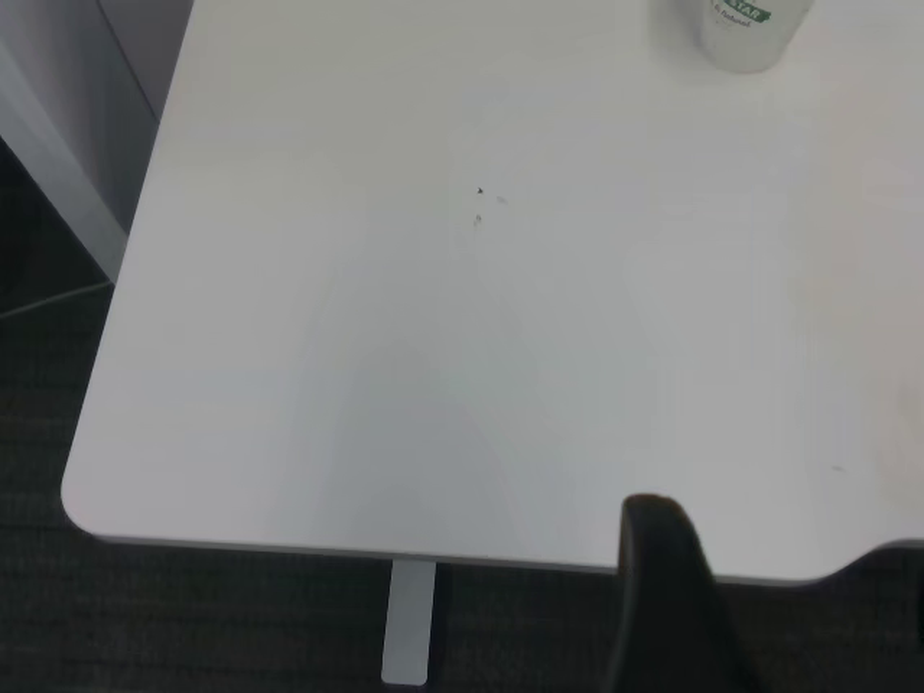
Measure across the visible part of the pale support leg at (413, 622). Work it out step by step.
Real span ≈ 6.5 cm
Opposite edges: (387, 621), (430, 624)
Apparent span = √((430 − 387)² + (624 − 621)²) = 43 px
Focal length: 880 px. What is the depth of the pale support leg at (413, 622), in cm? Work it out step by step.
Distance from the camera = focal length × real span ÷ apparent span = 880 × 6.5 ÷ 43 = 133.0 cm
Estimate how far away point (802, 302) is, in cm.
53.3
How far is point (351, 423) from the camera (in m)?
0.51
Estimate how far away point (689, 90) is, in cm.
60.7
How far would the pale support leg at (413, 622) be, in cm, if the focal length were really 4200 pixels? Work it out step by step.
Distance from the camera = focal length × real span ÷ apparent span = 4200 × 6.5 ÷ 43 = 634.9 cm
